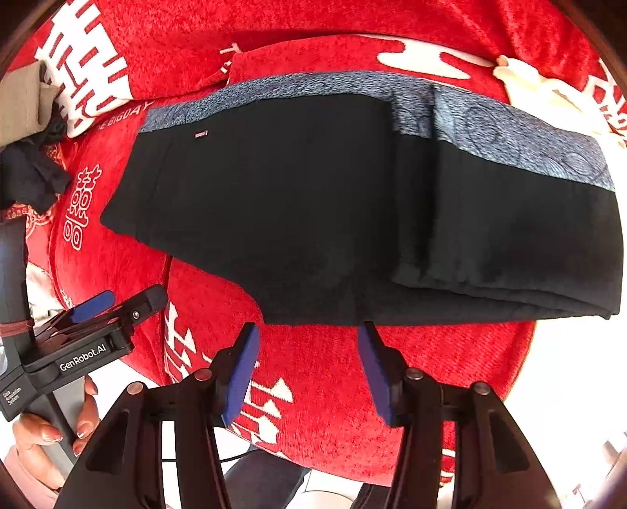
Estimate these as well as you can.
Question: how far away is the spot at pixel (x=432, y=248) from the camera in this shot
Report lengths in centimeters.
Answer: Close to 11.0 centimeters.

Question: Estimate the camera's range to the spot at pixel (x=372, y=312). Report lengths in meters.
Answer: It's 0.140 meters away.

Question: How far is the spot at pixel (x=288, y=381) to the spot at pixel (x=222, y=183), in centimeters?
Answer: 18.0 centimeters

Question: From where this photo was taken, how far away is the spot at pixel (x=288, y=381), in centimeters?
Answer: It's about 17.4 centimeters away.

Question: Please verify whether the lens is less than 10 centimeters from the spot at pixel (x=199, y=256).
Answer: No.

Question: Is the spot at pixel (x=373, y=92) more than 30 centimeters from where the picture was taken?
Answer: No.

